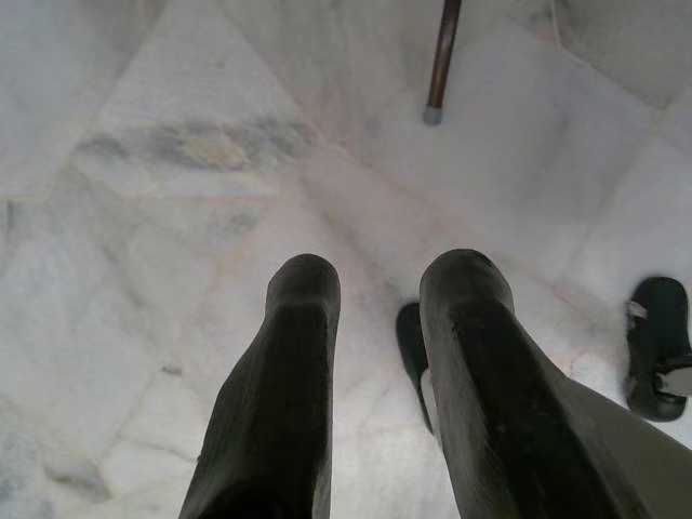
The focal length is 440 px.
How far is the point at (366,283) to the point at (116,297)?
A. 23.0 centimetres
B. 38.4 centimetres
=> B
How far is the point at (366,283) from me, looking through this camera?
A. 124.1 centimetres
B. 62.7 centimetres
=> B
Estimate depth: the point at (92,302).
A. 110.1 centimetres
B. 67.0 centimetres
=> B
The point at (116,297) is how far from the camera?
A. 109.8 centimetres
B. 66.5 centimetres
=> B
